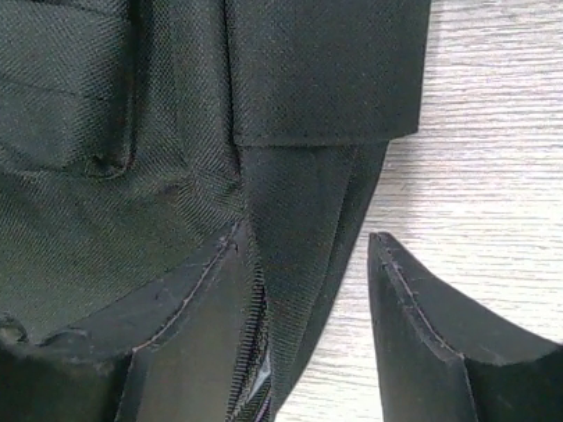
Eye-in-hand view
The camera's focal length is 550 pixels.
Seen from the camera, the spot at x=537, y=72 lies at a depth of 179 millimetres.
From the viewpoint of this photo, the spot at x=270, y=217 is 152 millimetres away.
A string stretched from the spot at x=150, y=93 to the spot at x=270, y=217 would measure 49 millimetres.
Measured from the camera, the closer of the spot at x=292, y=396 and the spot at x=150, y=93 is the spot at x=150, y=93.
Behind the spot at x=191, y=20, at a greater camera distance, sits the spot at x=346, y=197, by 31 millimetres.
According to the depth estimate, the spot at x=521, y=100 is 183 millimetres from the camera.
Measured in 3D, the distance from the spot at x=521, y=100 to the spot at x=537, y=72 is 11 millimetres.
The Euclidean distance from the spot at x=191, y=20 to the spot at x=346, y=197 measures 70 millimetres.
